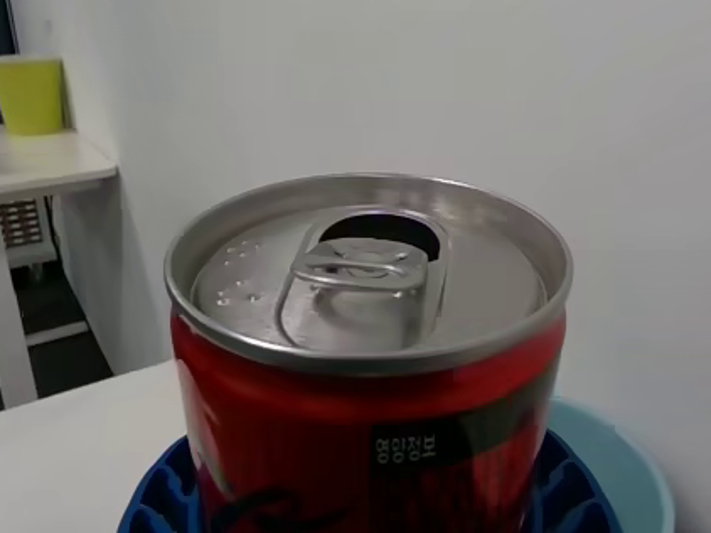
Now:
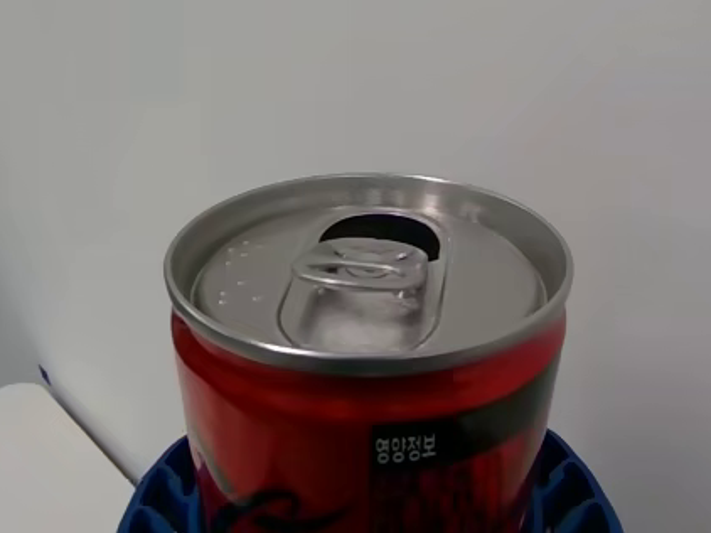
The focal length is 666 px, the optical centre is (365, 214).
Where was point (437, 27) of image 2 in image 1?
[593, 78]
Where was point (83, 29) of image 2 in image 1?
[340, 72]
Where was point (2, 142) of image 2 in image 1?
[250, 153]
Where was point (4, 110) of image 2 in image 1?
[257, 129]
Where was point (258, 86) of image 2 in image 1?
[472, 112]
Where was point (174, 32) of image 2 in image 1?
[414, 77]
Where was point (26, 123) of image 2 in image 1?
[275, 139]
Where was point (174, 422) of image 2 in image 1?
hidden
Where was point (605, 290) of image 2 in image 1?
[687, 236]
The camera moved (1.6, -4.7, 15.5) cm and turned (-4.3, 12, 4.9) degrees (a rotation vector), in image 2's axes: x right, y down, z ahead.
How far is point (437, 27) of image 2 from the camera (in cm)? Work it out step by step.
Match in image 1: (593, 78)
Lens distortion: small
Corrected for the turn = (593, 78) rotated by (4.3, -12, -4.9) degrees = (434, 20)
Parallax in y = 20 - 27 = -7 px, too small to triangulate
Estimated depth ≈ 20.6 cm
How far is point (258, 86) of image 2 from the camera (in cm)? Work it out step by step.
Match in image 1: (472, 112)
Lens distortion: small
Corrected for the turn = (472, 112) rotated by (4.3, -12, -4.9) degrees = (321, 58)
Parallax in x = 321 - 258 = 63 px
Pixels from centre = 321 - 365 = -44 px
Depth = (focal length · move right - pixels from centre · move ahead) / parallax = (666 · 1.6 - (-44) · 15.5) / 63 = (1065.6 - (-682)) / 63 = 1747.6 / 63 = 27.7 cm
